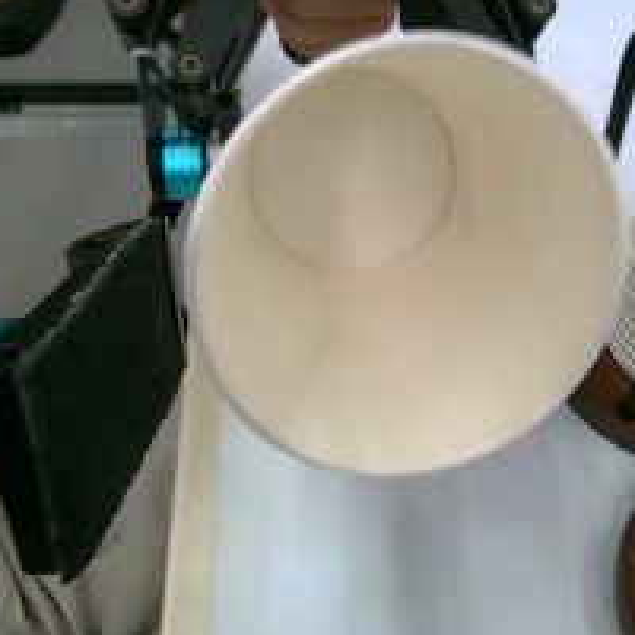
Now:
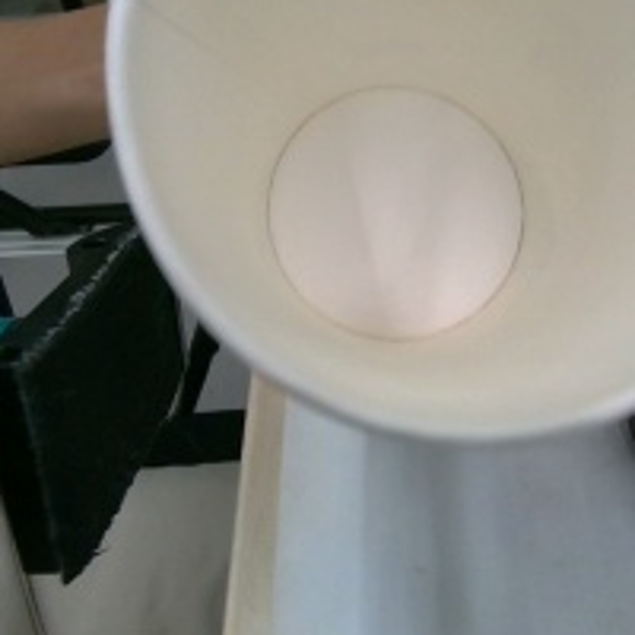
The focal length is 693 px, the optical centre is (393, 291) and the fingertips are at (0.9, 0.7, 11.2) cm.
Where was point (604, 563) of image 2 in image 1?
[509, 461]
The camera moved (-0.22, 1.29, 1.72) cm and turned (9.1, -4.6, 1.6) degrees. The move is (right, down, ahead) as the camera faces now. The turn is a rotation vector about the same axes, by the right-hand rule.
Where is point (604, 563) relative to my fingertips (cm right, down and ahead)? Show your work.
Same point in image 1: (509, 461)
Lens distortion: small
With the camera's turn undone = (509, 461) rotated by (-9.1, 4.6, -1.6) degrees = (582, 583)
Parallax in x = 582 - 604 = -22 px
Pixels from centre = 582 - 393 = 189 px
Depth = (focal length * move right - pixels from centre * move ahead) / parallax = (693 * (-0.22) - 189 * 1.72) / (-22) = (-152.46 - 325.08) / (-22) = -477.54 / (-22) = 21.7 cm
Right of the camera = (x - centre x) * depth / focal length = (604 - 393) * 21.7 / 693 = 6.6 cm
Down from the camera = (y - centre y) * depth / focal length = (563 - 291) * 21.7 / 693 = 8.5 cm
From the fingertips = (right, down, depth) - fingertips = (6.6, 8.5, 21.7) - (0.9, 0.7, 11.2) = (5.7, 7.8, 10.5) cm
Would closing now pinch that exact spot? no
